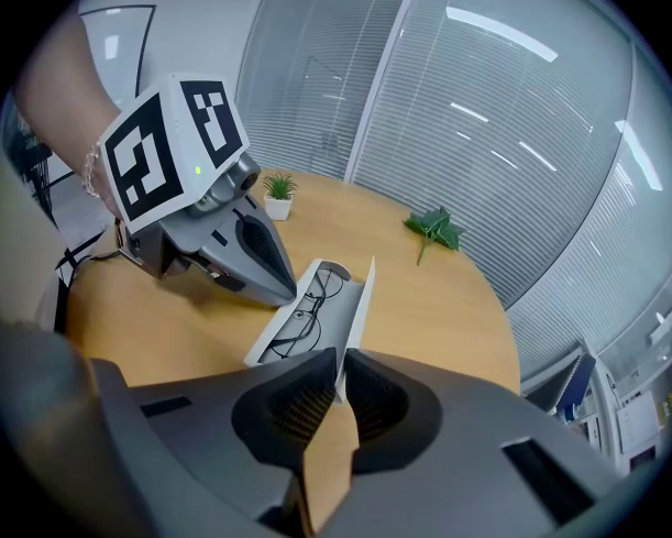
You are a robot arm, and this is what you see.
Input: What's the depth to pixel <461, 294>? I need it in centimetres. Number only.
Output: 31.6
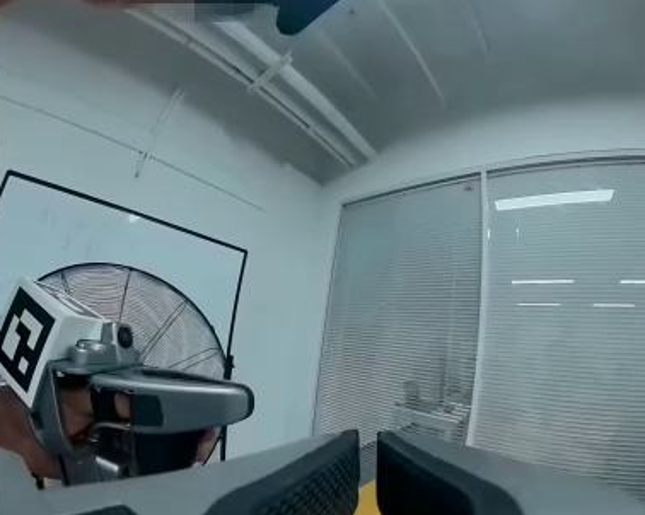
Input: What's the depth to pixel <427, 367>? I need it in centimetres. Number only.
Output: 129.9
